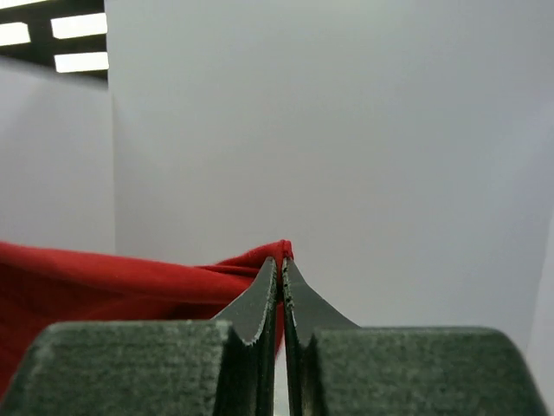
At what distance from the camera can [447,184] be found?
756 mm

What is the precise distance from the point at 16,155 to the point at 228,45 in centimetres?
64.4

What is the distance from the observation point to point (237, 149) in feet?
3.123

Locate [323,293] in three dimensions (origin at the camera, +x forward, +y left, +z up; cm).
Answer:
(89.1, -10.3, -20.8)

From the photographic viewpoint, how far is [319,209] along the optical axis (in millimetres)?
875

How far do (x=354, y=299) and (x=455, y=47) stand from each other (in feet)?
2.035

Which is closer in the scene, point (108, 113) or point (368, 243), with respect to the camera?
point (368, 243)

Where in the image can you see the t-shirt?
(104, 282)

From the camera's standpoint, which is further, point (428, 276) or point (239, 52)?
point (239, 52)

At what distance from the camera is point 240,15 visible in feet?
2.998

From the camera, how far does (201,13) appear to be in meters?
0.960

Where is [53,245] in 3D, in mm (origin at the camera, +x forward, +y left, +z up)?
(962, 659, -92)

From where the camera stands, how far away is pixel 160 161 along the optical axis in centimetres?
106.2

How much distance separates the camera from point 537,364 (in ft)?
2.216

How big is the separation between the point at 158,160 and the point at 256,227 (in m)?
0.394

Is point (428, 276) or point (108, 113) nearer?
point (428, 276)

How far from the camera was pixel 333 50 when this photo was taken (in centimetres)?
82.5

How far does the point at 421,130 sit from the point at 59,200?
3.298 ft
